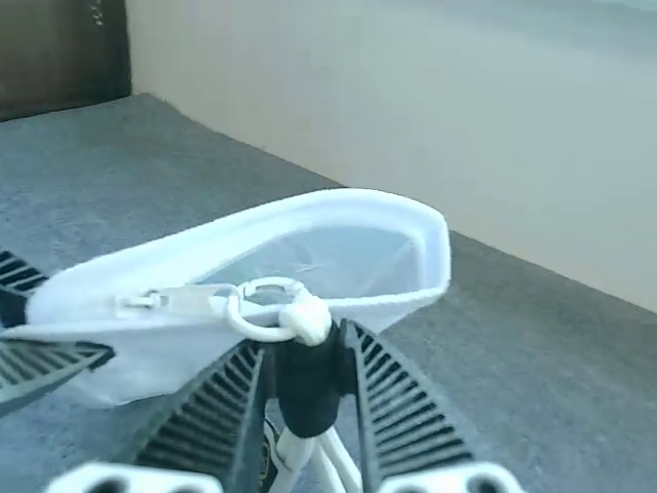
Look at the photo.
How far is the point at (64, 404) from me, looking through this camera, in centimeters? Number only.
27.2
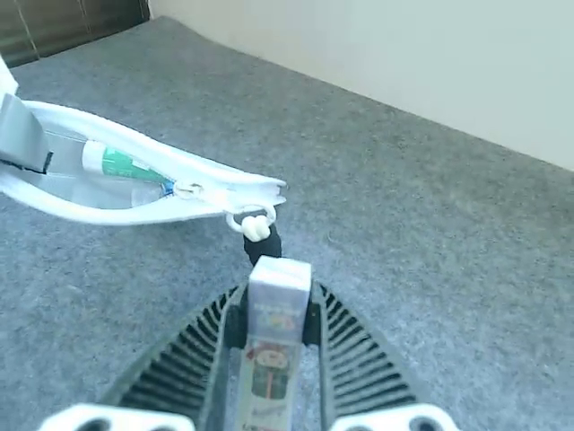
How far is the point at (552, 249) from me, looking through this camera, in centimeters? Number only.
34.0
